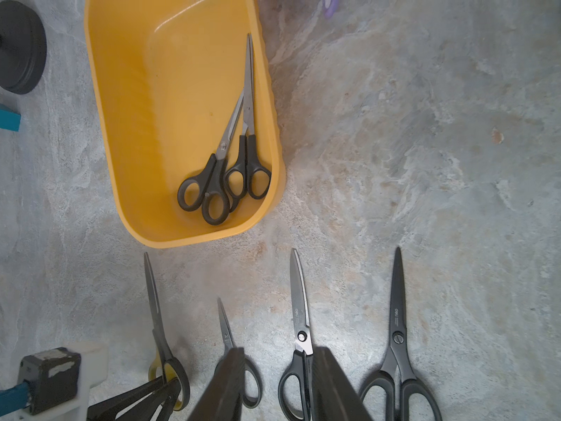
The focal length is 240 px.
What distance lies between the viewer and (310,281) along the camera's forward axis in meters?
0.24

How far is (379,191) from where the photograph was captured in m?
0.22

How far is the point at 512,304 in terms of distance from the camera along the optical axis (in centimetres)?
19.2

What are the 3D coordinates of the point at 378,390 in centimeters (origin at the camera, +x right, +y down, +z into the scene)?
(9.4, 16.2, 22.1)

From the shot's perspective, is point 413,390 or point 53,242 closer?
point 413,390

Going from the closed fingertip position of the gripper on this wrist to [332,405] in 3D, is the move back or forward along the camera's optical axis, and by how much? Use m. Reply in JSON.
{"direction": "back", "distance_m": 0.028}

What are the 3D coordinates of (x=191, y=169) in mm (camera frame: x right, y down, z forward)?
(-103, -44, 275)

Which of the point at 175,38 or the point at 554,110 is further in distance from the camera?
the point at 175,38

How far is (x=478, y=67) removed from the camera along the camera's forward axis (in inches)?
7.72

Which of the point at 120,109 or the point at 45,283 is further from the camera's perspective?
the point at 45,283

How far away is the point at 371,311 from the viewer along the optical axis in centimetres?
22.4

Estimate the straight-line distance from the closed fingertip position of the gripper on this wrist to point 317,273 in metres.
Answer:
0.15

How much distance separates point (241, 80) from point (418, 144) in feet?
0.60

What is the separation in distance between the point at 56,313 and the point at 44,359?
0.952ft

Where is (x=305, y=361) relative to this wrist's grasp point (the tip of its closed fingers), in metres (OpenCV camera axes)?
(0.026, 0.091, 0.146)

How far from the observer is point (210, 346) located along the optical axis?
27.8cm

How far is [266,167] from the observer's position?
0.25 meters

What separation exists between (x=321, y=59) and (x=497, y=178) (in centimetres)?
17.9

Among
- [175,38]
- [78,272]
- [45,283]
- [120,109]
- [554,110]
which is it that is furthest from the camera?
[45,283]

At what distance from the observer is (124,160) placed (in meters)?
0.24

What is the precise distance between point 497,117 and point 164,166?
1.056ft

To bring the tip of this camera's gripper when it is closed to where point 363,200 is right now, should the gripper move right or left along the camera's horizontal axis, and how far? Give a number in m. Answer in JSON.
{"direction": "right", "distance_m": 0.078}

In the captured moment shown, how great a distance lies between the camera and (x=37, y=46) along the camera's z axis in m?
0.34

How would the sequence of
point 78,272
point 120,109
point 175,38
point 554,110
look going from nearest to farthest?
point 554,110, point 120,109, point 175,38, point 78,272

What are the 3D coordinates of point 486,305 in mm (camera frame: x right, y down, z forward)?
(173, 74, 197)

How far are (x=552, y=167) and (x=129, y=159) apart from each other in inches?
14.50

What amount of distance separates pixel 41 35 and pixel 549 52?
579mm
